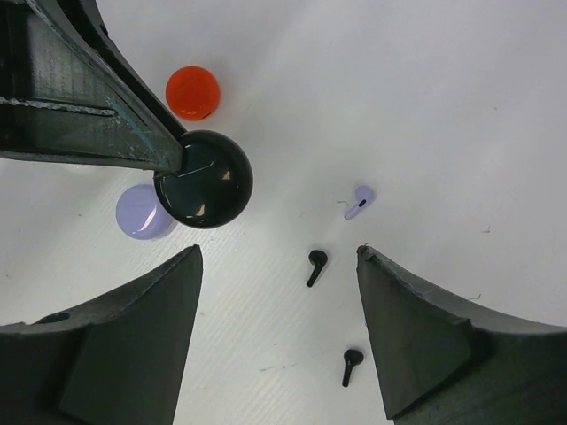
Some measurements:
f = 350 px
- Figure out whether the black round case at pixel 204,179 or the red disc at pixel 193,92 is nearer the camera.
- The black round case.
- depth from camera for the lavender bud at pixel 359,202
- About 11.5in.
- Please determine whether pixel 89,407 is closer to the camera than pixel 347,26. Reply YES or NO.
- YES.
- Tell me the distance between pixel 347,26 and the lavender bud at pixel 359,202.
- About 6.5in.
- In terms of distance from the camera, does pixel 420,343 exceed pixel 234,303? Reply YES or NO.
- NO.
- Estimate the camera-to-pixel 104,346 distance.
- About 2.7in.
